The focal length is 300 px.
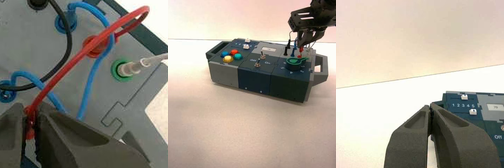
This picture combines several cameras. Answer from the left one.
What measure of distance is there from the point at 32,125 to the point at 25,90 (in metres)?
0.039

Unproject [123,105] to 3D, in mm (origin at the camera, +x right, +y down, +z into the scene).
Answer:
(22, 13, 194)

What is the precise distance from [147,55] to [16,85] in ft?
0.271

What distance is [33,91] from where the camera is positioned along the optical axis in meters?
0.180

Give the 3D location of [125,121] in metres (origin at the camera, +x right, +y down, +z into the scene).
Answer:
(0.023, 0.022, 0.194)

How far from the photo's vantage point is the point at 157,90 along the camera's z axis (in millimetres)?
199

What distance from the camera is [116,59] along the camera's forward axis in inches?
7.60

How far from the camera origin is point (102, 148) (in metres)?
0.093

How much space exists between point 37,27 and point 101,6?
1.65 inches

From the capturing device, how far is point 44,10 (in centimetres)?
18.3

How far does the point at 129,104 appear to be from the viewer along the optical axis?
7.67 inches

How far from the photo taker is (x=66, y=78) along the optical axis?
0.187 metres

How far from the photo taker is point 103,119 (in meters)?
0.191

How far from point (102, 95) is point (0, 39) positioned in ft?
0.232

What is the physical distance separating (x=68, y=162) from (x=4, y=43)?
0.359 ft

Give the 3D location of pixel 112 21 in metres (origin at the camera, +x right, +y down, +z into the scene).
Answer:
(0.017, -0.039, 0.193)

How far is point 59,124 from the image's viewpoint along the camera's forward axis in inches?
4.39

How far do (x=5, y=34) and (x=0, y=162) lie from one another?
115mm
